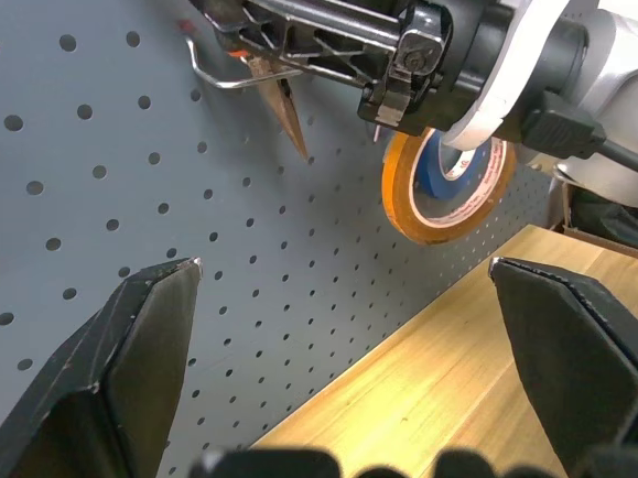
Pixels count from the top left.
From the camera's viewpoint, the farther of point (306, 314) and point (173, 264) is point (306, 314).
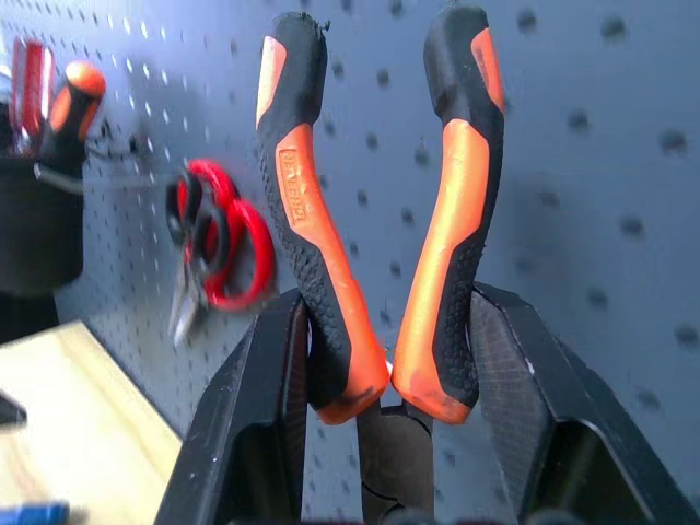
From the camera's viewpoint, the farther of point (103, 458) and point (226, 318) is point (103, 458).
